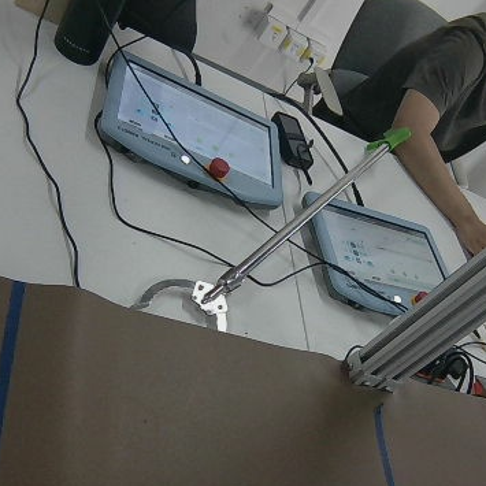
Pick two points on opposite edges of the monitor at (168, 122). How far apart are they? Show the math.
True span: about 29.2 cm
Edges: (107, 93), (280, 176)
Apparent span = sqrt((280 - 107)^2 + (176 - 93)^2) = 192 px
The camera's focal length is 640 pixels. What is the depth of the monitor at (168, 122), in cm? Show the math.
Distance = focal length * true span / apparent span = 640 * 29.2 / 192 = 97.3 cm
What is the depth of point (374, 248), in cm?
107.9
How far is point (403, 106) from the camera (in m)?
1.458
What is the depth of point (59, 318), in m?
0.558
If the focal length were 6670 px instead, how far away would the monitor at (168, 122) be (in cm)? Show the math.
Distance = focal length * true span / apparent span = 6670 * 29.2 / 192 = 1014.4 cm
